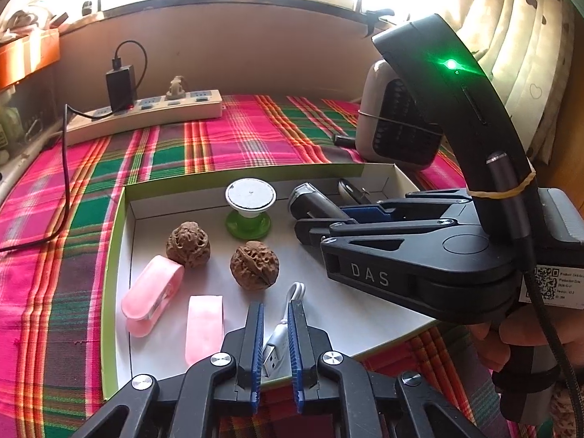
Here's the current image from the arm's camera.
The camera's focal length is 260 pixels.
### Would the walnut at <253, 263> go between two walls 0.01 metres apart?
no

### Please give distance of the box at <360, 323> from the walnut at <253, 263>. No need to be exact.
approx. 0.08 metres

